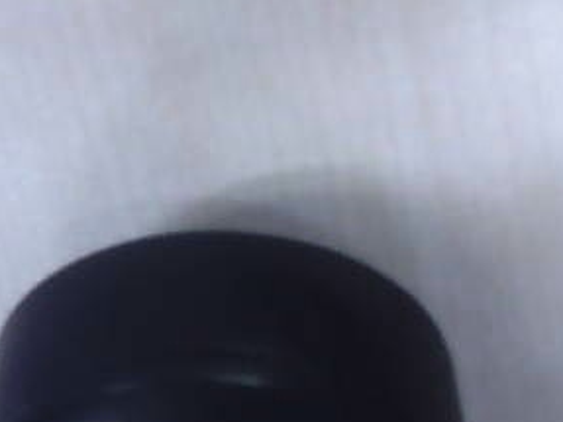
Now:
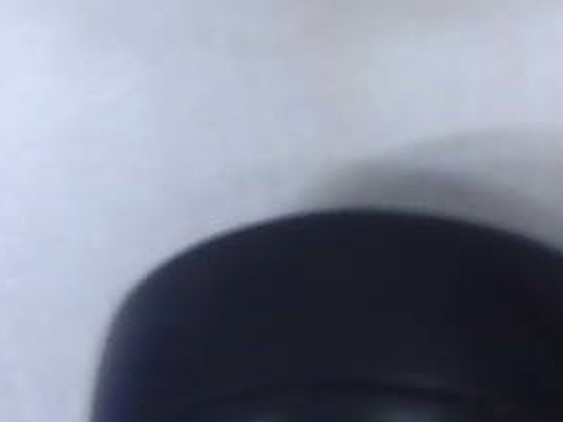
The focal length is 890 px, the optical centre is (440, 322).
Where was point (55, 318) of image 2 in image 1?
out of view
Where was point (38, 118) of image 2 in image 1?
out of view
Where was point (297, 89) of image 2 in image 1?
[151, 157]
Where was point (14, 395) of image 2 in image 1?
out of view
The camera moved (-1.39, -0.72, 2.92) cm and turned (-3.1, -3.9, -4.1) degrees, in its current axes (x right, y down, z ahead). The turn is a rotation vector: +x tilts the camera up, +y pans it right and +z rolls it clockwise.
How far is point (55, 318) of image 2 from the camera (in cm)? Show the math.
Same point in image 1: out of view, so can't triangulate
Depth ≈ 10.5 cm
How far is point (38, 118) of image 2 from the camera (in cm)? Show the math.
Same point in image 1: out of view, so can't triangulate
Depth ≈ 9.5 cm
